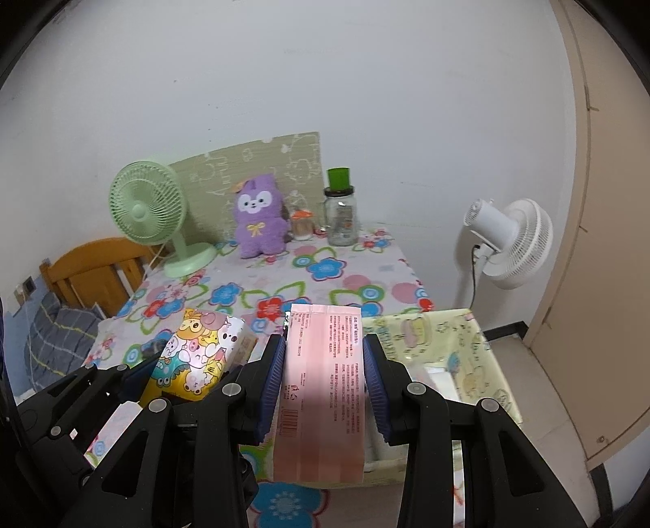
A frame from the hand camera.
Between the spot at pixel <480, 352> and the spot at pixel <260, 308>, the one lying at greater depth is the spot at pixel <260, 308>.
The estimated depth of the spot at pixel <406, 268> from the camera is 51 centimeters.
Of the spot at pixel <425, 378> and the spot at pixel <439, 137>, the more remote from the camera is the spot at pixel <439, 137>.
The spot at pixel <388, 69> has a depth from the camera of 49 centimeters.
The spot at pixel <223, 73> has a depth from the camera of 47 centimeters.
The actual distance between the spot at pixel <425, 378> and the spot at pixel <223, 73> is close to 81 centimeters.
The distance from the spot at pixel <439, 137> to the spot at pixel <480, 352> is 66 centimeters.
